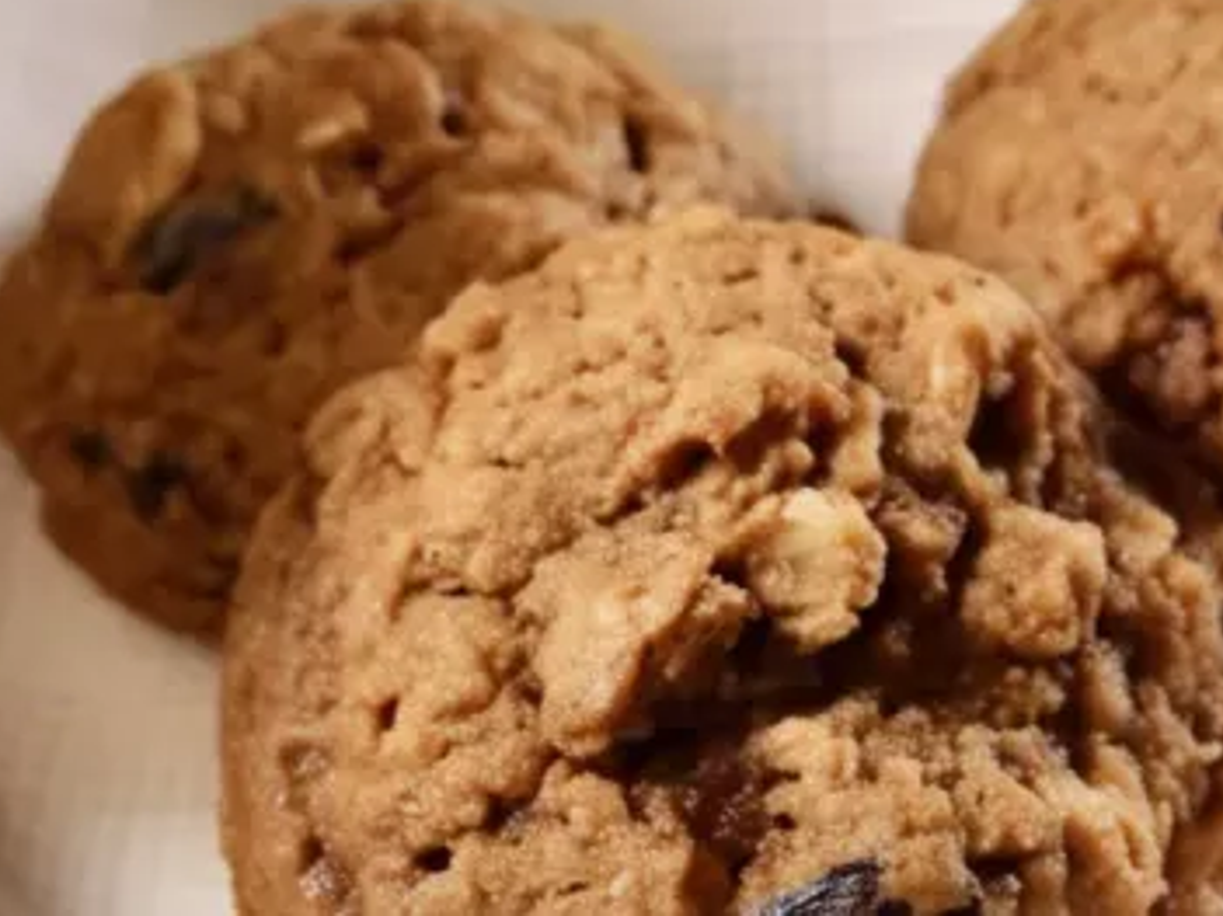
I'd like the distance from the camera to the cookie at pixel (304, 255). No need to be exact. Answer: Around 0.33 m.
